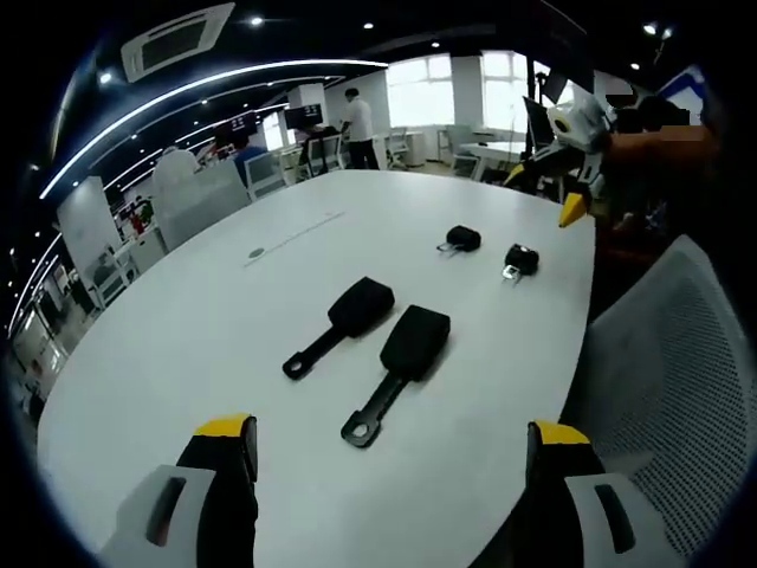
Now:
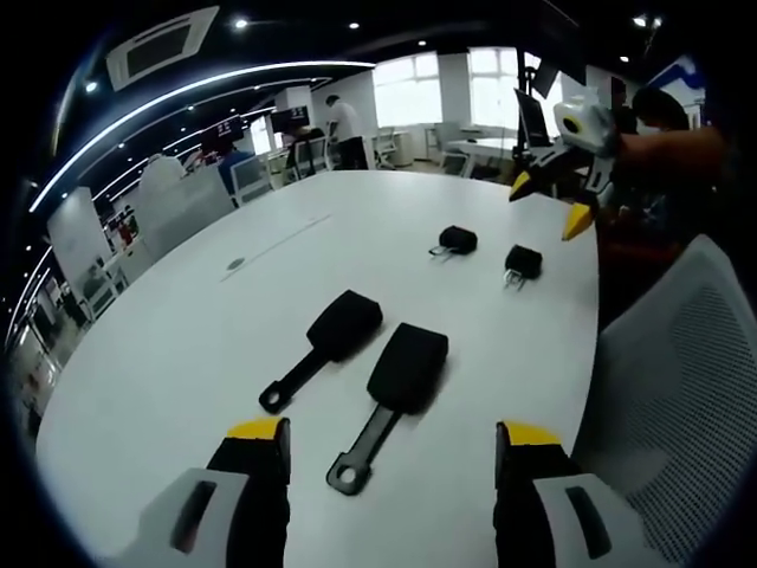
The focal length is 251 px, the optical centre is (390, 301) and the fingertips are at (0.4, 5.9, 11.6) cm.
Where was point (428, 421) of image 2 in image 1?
[431, 388]
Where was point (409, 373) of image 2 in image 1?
[415, 345]
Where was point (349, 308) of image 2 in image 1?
[365, 292]
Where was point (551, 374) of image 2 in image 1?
[541, 357]
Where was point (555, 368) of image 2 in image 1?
[544, 352]
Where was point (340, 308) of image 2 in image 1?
[357, 292]
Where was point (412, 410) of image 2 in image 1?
[418, 377]
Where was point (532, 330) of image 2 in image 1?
[526, 318]
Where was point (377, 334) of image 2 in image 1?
[390, 315]
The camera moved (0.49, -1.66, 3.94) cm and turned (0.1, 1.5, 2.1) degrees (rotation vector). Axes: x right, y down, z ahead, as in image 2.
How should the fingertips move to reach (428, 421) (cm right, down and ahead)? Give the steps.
Same point in image 1: (431, 388)
Lens distortion: too large to triangulate
Estimated depth ≈ 18.4 cm
Right of the camera ≈ 3.1 cm
Down from the camera ≈ 9.7 cm
From the fingertips = (right, down, depth) - fingertips = (3.1, 9.7, 18.4) - (0.4, 5.9, 11.6) = (2.7, 3.8, 6.8) cm
Between the fingers? no
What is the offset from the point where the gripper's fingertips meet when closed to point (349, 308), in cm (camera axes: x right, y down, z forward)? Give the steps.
Same point in image 1: (365, 292)
Lens distortion: small
Without the rotation = (365, 292) rotated by (-0.1, -1.5, -2.1) degrees = (358, 293)
Disparity in y = 293 - 308 = -15 px
Pixels from centre = 293 - 301 = -8 px
Depth = (focal length × move down - pixels from centre × move ahead) / disparity = (251 × (-1.66) - (-8) × 3.94) / (-15) = (-416.66 - (-31.52)) / (-15) = -385.14 / (-15) = 25.7 cm
Right of the camera = (x - centre x) × depth / focal length = (349 - 390) × 25.7 / 251 = -4.2 cm
Down from the camera = (y - centre y) × depth / focal length = (308 - 301) × 25.7 / 251 = 0.7 cm
From the fingertips = (right, down, depth) - fingertips = (-4.2, 0.7, 25.7) - (0.4, 5.9, 11.6) = (-4.6, -5.2, 14.1) cm
Between the fingers? no
